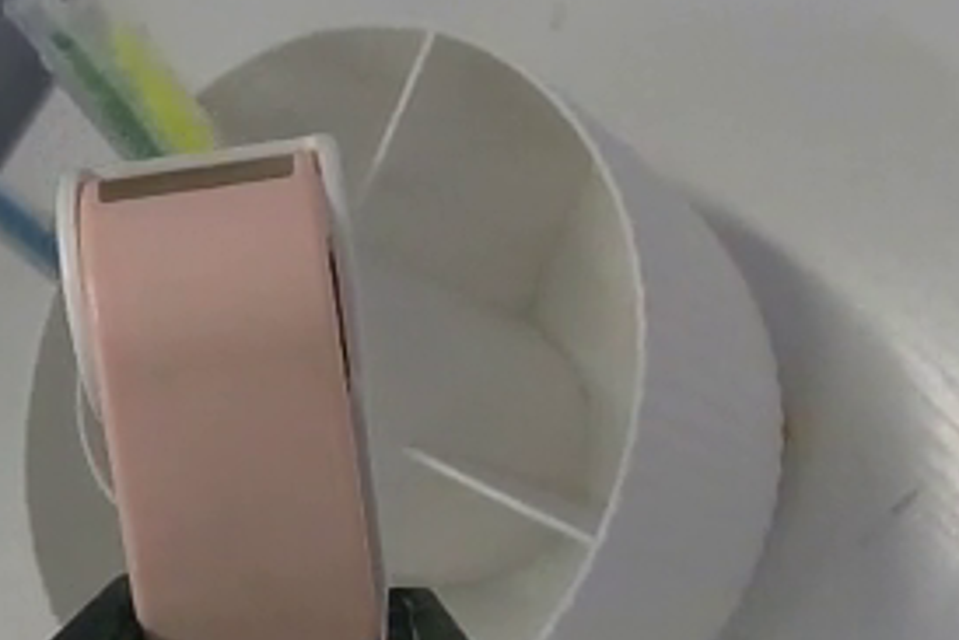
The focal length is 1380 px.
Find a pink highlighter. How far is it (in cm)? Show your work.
Pixel: (208, 281)
Edges: (119, 522), (369, 491)
Apparent span = √((369 - 119)² + (522 - 491)²) = 252 px
Real span ≈ 2.3 cm
Depth = focal length · real span / apparent span = 1380 · 2.3 / 252 = 12.6 cm
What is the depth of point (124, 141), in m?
0.223
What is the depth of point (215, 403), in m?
0.122
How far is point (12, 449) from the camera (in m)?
0.452
